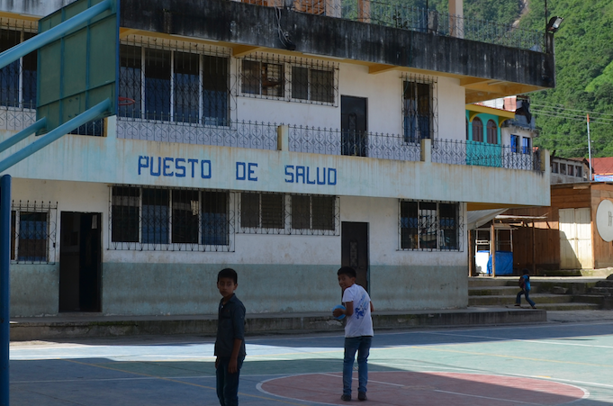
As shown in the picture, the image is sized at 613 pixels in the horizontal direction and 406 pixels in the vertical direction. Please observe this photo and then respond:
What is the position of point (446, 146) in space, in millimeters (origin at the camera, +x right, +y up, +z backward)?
(4192, 1715, -29650)

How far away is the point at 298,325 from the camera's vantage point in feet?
76.8

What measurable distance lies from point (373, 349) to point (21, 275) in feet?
27.2

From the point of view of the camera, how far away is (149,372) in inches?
561

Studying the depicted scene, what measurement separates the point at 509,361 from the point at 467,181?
42.2 feet

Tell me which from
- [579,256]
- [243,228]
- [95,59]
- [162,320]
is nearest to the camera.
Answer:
[95,59]

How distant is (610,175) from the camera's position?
58084 millimetres

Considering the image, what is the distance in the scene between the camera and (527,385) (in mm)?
13371

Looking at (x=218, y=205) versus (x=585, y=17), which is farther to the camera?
(x=585, y=17)

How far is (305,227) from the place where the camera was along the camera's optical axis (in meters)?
26.7

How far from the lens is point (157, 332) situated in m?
21.5

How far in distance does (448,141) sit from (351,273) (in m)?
18.5

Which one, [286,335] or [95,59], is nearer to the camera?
[95,59]

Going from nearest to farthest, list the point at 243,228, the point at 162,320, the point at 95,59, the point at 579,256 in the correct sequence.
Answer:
the point at 95,59 < the point at 162,320 < the point at 243,228 < the point at 579,256

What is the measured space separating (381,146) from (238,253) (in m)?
5.68

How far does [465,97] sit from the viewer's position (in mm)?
32143

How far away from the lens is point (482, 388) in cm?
1303

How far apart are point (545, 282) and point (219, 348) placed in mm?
28187

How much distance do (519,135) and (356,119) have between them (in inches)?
872

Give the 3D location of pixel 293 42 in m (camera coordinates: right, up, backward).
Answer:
(-0.33, 4.16, -25.18)

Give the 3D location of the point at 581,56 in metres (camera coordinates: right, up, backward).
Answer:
(20.42, 10.97, -74.06)

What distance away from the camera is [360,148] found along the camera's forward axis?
27.8 m

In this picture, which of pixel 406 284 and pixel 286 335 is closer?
pixel 286 335
